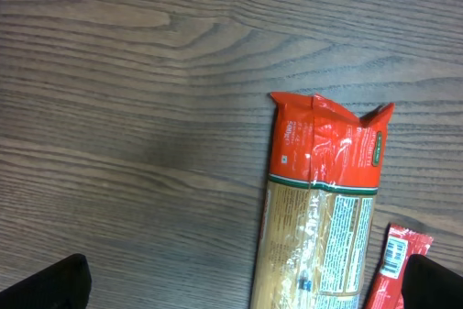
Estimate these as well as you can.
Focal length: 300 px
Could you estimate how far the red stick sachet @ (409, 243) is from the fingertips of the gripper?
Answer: I'd put it at 0.204m.
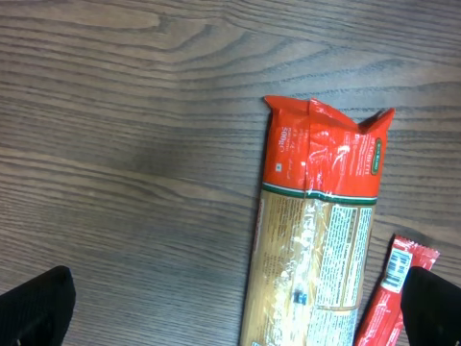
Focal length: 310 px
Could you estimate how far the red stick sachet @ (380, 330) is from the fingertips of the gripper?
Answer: I'd put it at 0.213m.
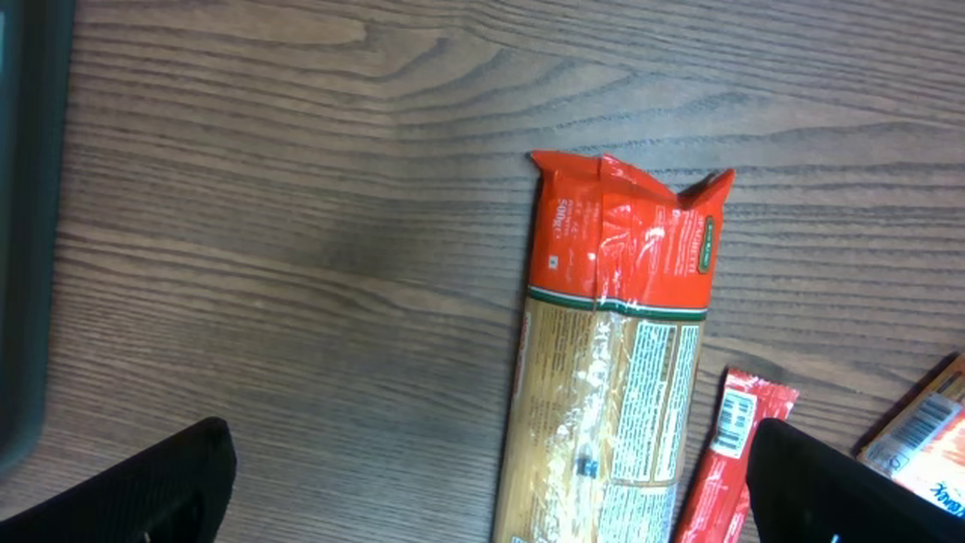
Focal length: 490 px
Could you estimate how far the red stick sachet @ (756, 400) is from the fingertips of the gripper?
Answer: I'd put it at 0.203m.
